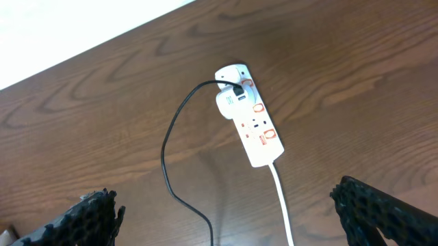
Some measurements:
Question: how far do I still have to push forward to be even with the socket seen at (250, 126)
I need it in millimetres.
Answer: 301

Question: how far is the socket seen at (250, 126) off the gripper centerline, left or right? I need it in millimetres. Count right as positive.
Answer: 60

